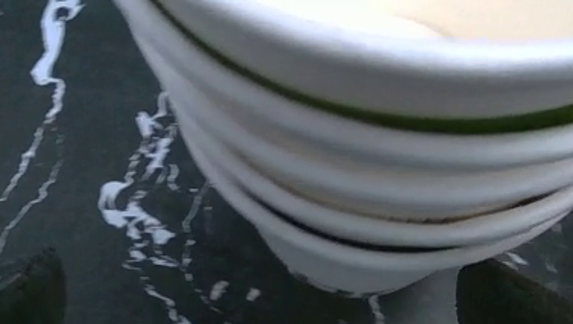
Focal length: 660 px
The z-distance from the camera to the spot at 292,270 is 22.1 cm.
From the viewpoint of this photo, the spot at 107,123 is 24.3 cm away.
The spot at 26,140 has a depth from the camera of 24.1 cm.
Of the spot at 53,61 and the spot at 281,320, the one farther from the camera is the spot at 53,61.
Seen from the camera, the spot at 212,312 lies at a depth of 21.7 cm.
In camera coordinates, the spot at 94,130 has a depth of 24.2 cm.
